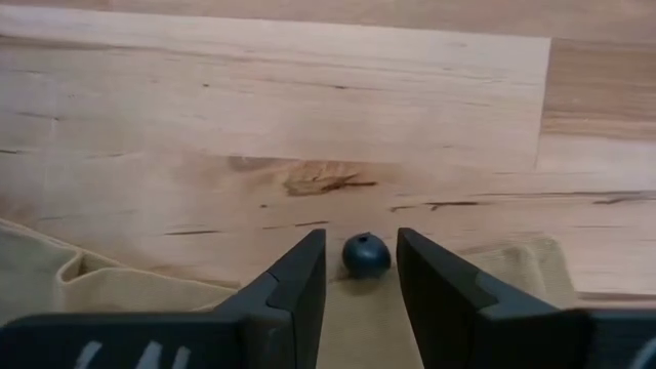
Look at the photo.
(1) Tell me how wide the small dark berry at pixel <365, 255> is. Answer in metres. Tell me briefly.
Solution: Around 0.015m, I'd say.
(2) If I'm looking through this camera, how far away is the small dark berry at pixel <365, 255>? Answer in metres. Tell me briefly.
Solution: About 0.107m.
